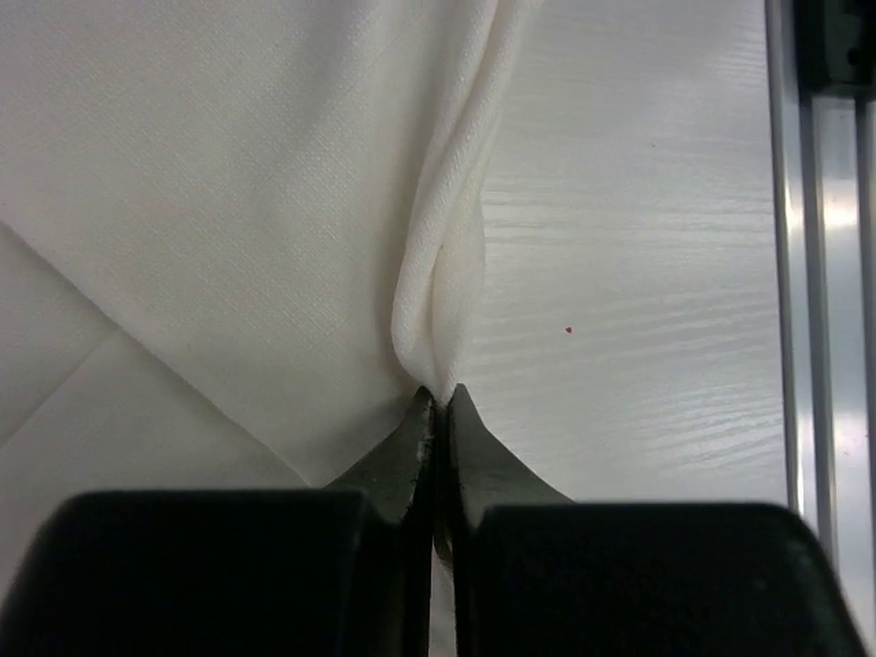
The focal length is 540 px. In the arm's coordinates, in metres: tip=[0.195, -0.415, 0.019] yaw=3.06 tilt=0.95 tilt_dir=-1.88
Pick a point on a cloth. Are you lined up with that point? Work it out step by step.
Cloth: pixel (241, 233)
Going straight down, the gripper lands at: (429, 394)
Offset right in the picture ≈ -0.053 m
Offset up in the picture ≈ 0.044 m
Picture right, in the arm's axes = (cos(yaw), sin(yaw)) = (cos(3.06), sin(3.06)) = (-0.997, 0.082)
Picture up, in the arm's axes = (-sin(yaw), cos(yaw)) = (-0.082, -0.997)
Move = offset right × picture right + offset up × picture up = -0.053 × (-0.997, 0.082) + 0.044 × (-0.082, -0.997) = (0.049, -0.048) m
Goal = tip + move = (0.195, -0.415) + (0.049, -0.048) = (0.244, -0.463) m
Distance to move = √(0.049² + (-0.048)²) = 0.069 m
Lined up (within 0.02 m)? 0.069 ≥ 0.02, so no
